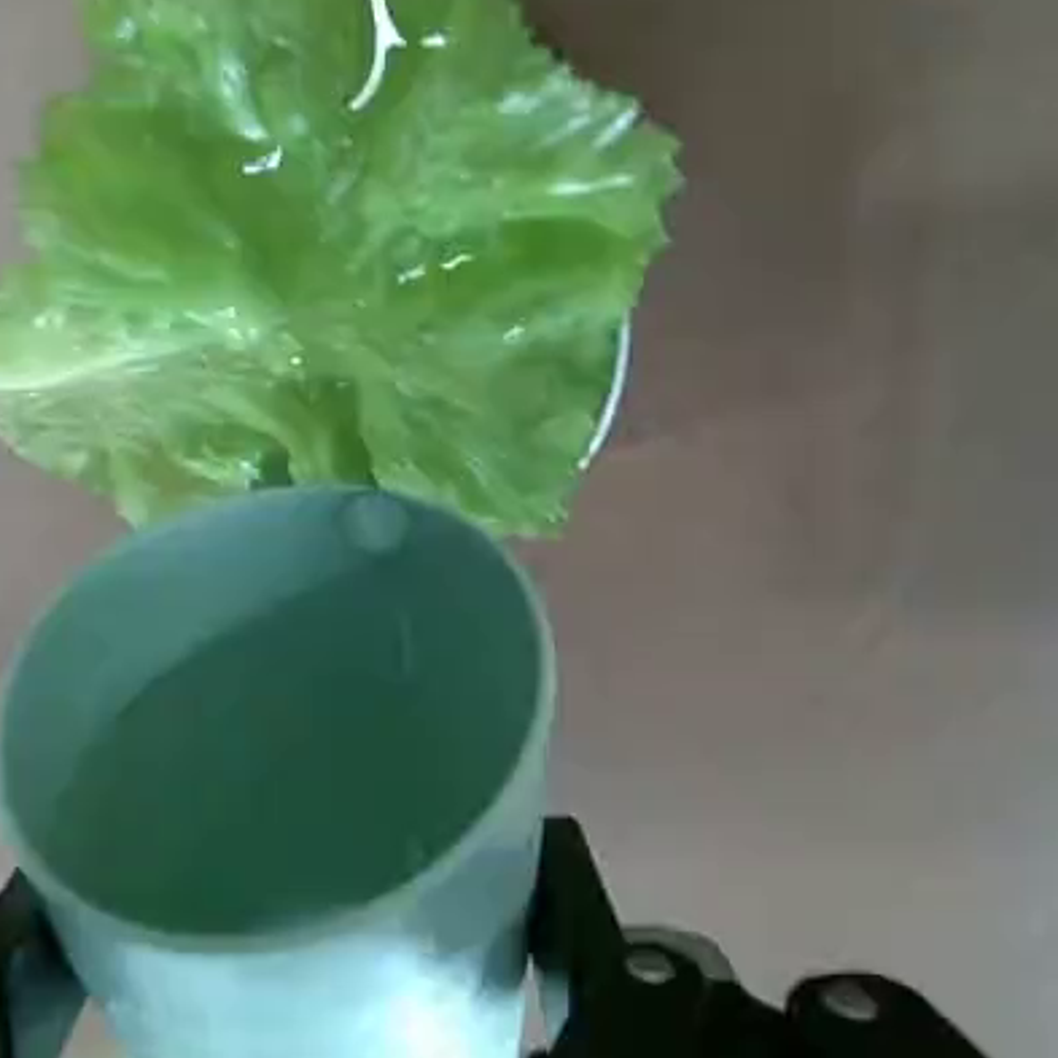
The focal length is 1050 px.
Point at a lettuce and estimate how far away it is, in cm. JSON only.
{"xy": [340, 235], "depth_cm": 18.5}
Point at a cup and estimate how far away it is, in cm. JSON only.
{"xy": [275, 720], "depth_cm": 16.5}
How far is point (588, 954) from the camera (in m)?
0.108
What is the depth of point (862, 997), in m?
0.095
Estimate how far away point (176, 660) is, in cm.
15.3
